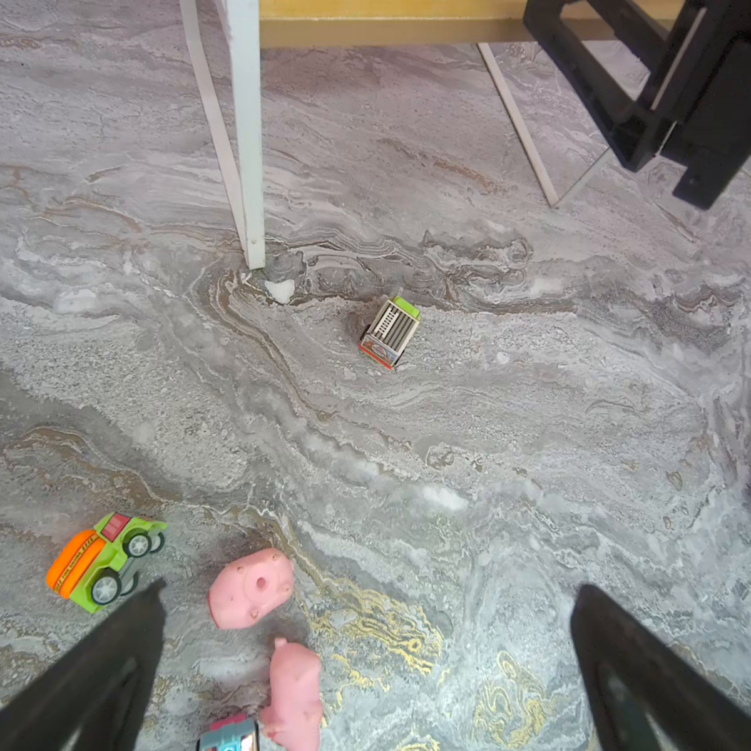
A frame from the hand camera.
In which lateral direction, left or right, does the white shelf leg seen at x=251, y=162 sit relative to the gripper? The white shelf leg seen at x=251, y=162 lies to the gripper's left.
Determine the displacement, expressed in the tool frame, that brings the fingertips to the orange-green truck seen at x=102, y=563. The fingertips will meet the orange-green truck seen at x=102, y=563 after a gripper-frame move of 13.3 cm to the left, 8.9 cm down and 8.5 cm forward.
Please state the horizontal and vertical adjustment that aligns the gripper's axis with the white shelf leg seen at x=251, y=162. To center the white shelf leg seen at x=251, y=162 on the tool axis, the gripper moves 6.0 cm to the left and 7.9 cm up.
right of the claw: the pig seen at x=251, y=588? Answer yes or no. No.
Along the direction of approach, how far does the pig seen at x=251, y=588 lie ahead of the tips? The axial distance from the jaws to the pig seen at x=251, y=588 is 8.8 cm.
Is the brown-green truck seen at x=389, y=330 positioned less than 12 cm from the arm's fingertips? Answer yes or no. No.
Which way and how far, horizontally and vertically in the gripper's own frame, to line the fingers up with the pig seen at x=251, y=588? To line the gripper up with the pig seen at x=251, y=588 in its own frame, it should move 6.2 cm to the left and 11.0 cm down.
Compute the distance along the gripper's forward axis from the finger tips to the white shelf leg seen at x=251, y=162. The approach depth from the fingertips to the white shelf leg seen at x=251, y=162 is about 17.5 cm.
